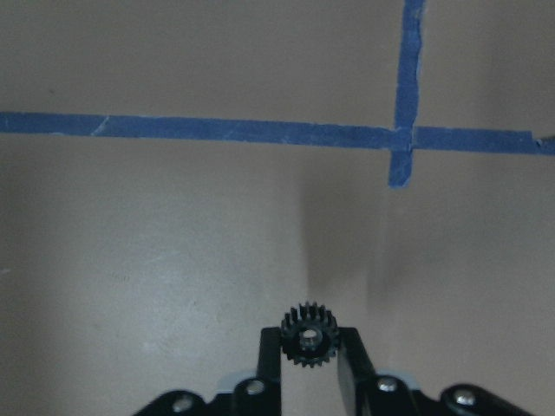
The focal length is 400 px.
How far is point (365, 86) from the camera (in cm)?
17.8
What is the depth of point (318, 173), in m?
0.18
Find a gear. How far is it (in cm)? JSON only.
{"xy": [309, 327], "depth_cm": 15.4}
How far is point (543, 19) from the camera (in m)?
0.17
